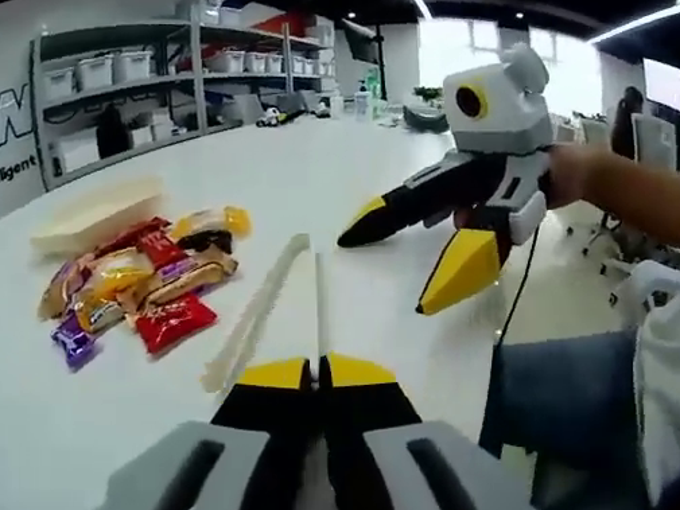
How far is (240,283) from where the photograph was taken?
18.4 cm

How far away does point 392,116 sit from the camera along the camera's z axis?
1296 millimetres

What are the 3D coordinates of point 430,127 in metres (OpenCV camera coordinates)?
(0.299, -0.404, 0.820)

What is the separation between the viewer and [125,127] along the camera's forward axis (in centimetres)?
182.6

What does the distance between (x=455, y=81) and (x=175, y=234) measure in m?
0.265

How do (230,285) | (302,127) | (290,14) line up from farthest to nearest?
(290,14), (302,127), (230,285)

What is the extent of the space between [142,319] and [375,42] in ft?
8.341

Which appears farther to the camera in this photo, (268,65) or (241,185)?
(268,65)

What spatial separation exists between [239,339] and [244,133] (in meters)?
1.102

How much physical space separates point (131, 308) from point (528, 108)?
0.292 meters

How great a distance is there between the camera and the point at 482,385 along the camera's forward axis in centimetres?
11.0

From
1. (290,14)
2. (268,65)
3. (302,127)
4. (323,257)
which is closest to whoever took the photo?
(323,257)

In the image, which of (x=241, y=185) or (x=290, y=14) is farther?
(x=290, y=14)

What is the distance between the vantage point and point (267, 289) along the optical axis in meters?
0.178

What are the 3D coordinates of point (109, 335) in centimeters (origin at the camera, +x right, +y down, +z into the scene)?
(-14.1, 5.5, 12.9)

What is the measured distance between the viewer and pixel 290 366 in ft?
0.334

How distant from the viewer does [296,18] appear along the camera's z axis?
3318 mm

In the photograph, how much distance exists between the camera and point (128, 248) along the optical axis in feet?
0.664

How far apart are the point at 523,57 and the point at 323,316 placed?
0.214 meters

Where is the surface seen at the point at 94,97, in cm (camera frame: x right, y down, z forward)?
(-194.9, -122.9, 136.2)

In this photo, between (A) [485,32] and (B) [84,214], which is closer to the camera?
(B) [84,214]

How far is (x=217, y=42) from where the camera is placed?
238.1cm

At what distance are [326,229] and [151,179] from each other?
0.287 metres
